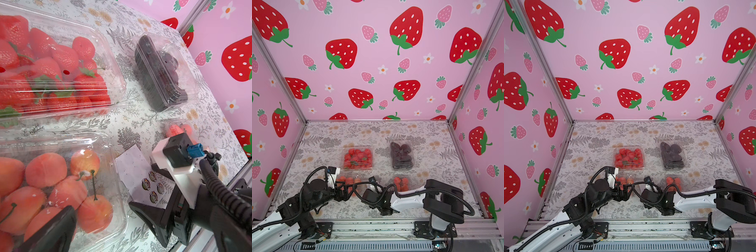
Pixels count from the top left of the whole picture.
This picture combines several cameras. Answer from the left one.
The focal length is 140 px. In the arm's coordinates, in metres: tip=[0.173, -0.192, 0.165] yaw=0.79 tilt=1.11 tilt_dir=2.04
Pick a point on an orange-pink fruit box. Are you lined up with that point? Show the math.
Orange-pink fruit box: at (35, 185)
Where the gripper would land if it went straight down: (97, 215)
Error right in the image: about -0.073 m
Error up in the image: about 0.027 m
Image right, in the arm's axes = (cos(yaw), sin(yaw)) = (cos(0.79), sin(0.79)) = (0.704, 0.710)
Image up, in the arm's axes = (-sin(yaw), cos(yaw)) = (-0.710, 0.704)
Move = error right * image right + error up * image up = -0.073 * (0.704, 0.710) + 0.027 * (-0.710, 0.704) = (-0.071, -0.033) m
New position = tip + move = (0.173, -0.192) + (-0.071, -0.033) = (0.102, -0.225) m
Length of the move = sqrt((-0.071)^2 + (-0.033)^2) = 0.078 m
Lined up (within 0.02 m)? 0.078 >= 0.02, so no
